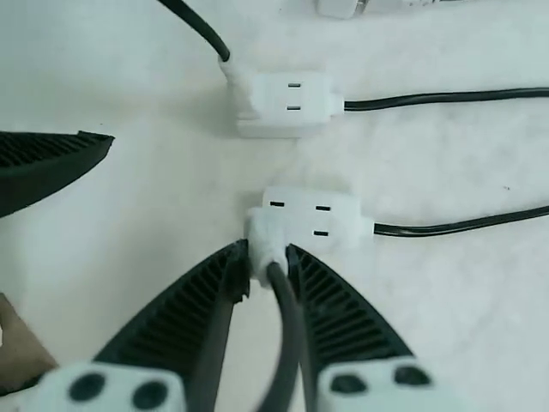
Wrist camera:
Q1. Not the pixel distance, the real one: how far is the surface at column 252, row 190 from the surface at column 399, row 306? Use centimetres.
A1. 9.4 cm

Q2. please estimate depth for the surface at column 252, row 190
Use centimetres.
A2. 20.3 cm

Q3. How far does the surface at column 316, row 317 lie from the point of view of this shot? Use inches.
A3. 3.9 in

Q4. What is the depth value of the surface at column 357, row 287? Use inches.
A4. 7.6 in

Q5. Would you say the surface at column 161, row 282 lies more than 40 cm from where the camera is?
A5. no

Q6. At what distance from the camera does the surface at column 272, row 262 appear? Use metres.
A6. 0.125 m

